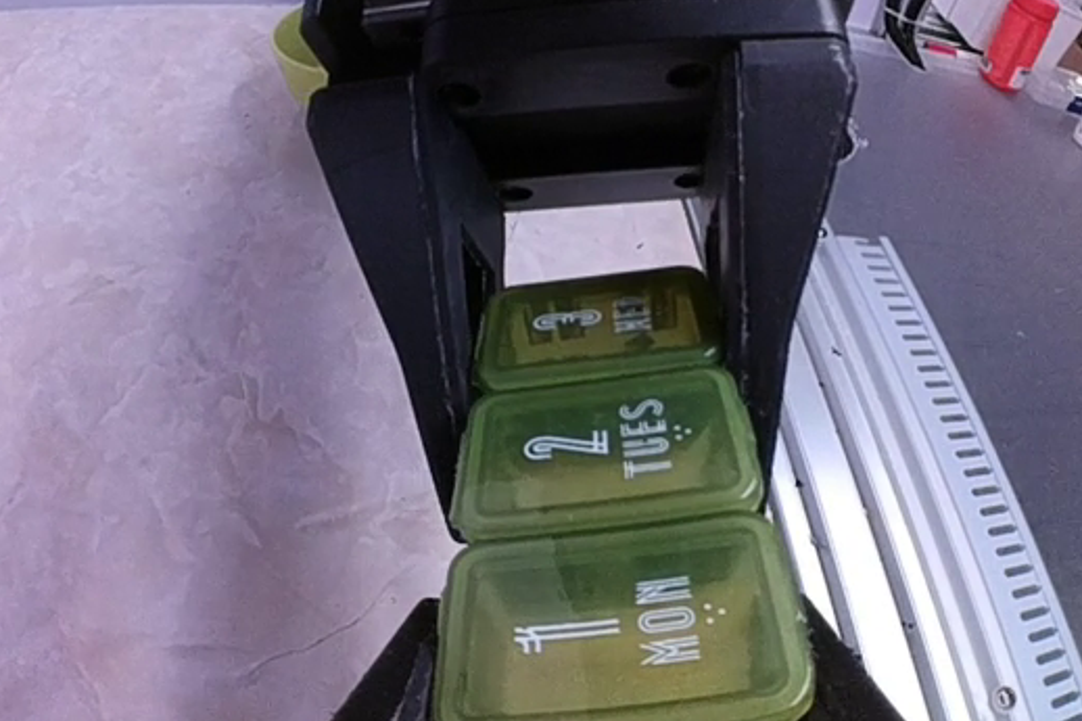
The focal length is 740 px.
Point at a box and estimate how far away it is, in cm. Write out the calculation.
Pixel: (615, 324)
Opposite edges: (479, 342), (716, 314)
Span in the image = √((716 − 479)² + (342 − 314)²) = 239 px
True span ≈ 3.8 cm
Distance = focal length × true span ÷ span in the image = 740 × 3.8 ÷ 239 = 11.8 cm
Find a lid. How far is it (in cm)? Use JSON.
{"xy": [638, 638], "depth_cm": 7.0}
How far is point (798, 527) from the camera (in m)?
0.284
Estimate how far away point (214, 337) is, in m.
0.297
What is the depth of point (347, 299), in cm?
33.0
